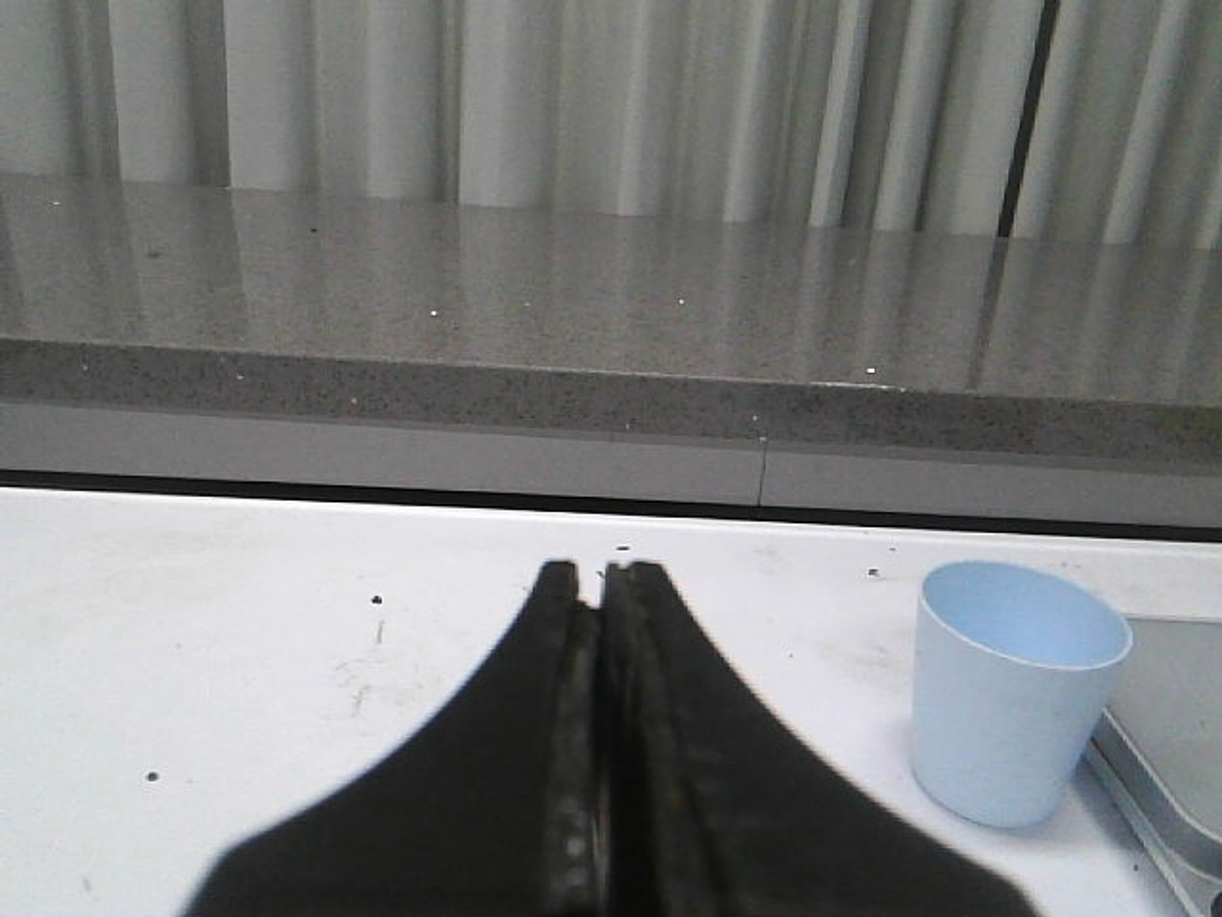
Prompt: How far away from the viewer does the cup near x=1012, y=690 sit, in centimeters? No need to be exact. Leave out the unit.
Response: 34

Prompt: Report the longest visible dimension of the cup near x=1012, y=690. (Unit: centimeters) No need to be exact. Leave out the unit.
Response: 10

